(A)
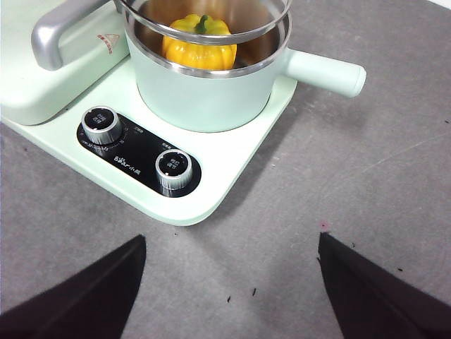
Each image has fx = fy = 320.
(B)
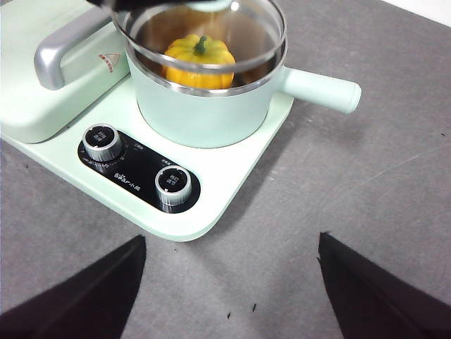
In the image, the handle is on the right.
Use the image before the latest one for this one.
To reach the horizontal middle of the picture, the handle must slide left.
